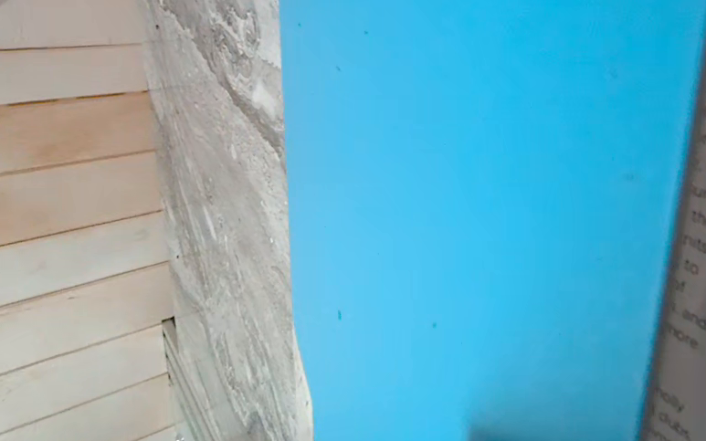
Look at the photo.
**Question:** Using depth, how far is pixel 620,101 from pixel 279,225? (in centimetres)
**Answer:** Approx. 33.1cm

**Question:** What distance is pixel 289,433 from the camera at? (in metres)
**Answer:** Approx. 0.452m

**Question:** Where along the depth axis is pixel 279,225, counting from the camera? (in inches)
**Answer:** Approx. 14.9in

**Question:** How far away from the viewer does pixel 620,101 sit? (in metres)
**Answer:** Approx. 0.055m

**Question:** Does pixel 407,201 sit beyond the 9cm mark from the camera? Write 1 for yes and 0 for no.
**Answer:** 1

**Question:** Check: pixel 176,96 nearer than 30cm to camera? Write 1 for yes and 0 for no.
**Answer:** 0

